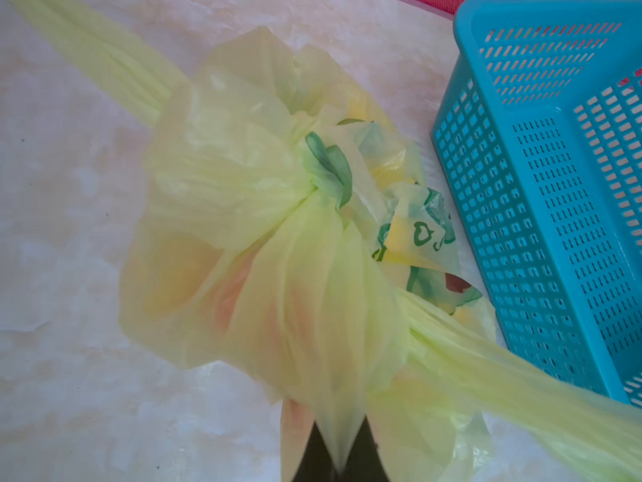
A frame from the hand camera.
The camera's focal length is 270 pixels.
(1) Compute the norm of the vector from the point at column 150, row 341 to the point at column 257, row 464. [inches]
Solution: I'd say 4.4 inches.
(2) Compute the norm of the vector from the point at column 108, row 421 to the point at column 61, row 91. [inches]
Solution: I'd say 9.6 inches.
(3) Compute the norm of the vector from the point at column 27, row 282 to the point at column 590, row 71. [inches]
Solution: I'd say 21.7 inches.
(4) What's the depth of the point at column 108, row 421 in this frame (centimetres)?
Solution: Its depth is about 19.4 centimetres.
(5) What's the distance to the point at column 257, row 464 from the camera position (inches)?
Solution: Approximately 7.8 inches.
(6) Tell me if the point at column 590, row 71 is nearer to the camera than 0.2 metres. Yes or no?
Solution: no
